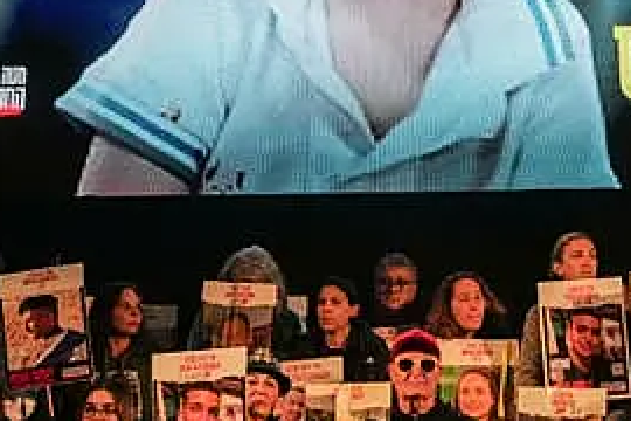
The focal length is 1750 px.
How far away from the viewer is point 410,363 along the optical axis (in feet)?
14.8

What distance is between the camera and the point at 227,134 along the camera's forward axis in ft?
15.6

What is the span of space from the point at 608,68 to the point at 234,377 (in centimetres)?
133

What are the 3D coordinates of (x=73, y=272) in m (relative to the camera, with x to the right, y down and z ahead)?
(-0.61, 0.16, 4.52)

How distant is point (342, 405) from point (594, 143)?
997mm

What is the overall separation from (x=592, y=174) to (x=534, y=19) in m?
0.47

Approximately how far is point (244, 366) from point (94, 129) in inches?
33.9

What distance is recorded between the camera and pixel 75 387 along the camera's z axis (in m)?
4.61

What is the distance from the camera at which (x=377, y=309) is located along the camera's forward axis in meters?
4.65

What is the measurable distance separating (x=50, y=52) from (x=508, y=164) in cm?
129

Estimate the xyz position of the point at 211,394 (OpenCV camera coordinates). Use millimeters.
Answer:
(-253, 449, 4365)

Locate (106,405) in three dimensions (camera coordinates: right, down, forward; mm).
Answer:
(-530, 495, 4555)

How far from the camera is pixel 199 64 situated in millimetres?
4821

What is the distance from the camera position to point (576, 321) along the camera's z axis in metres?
4.45

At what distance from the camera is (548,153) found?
4686mm

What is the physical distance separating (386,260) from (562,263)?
468mm

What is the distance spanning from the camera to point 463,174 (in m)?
4.70

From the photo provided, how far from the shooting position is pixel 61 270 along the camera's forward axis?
4.53 meters
